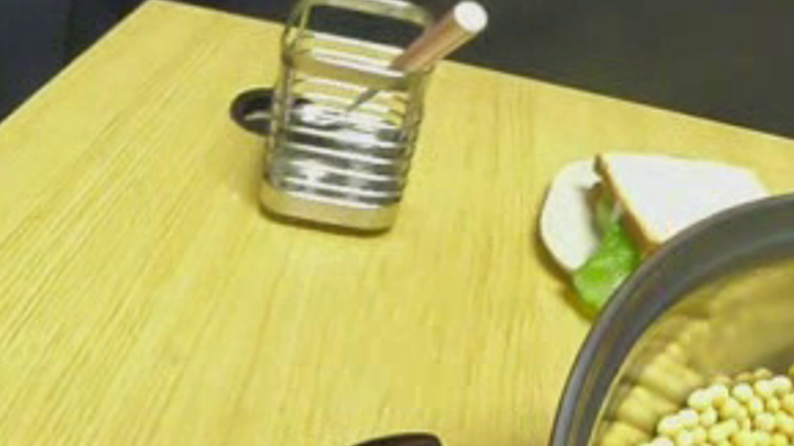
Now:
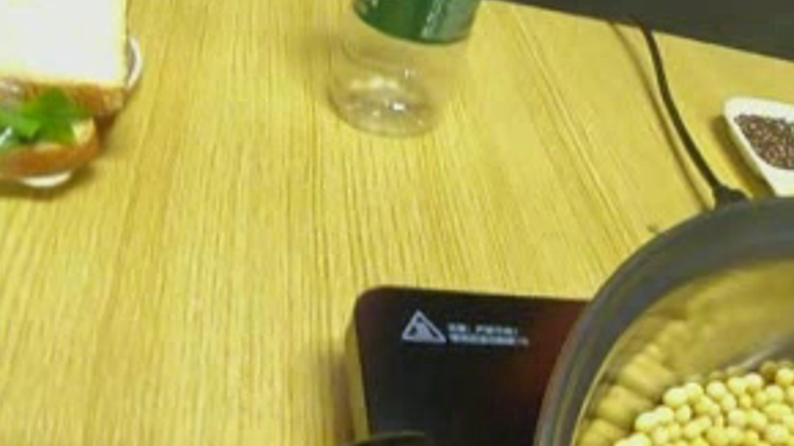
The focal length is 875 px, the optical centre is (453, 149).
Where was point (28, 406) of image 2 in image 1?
out of view
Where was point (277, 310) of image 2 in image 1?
out of view
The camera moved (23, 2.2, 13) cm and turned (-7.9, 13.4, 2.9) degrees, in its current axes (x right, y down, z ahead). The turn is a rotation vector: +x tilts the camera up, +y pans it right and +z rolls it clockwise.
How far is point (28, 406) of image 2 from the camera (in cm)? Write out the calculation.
In image 1: out of view, so can't triangulate
Depth ≈ 25.3 cm
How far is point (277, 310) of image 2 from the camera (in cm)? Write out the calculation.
In image 1: out of view, so can't triangulate
Depth ≈ 32.7 cm
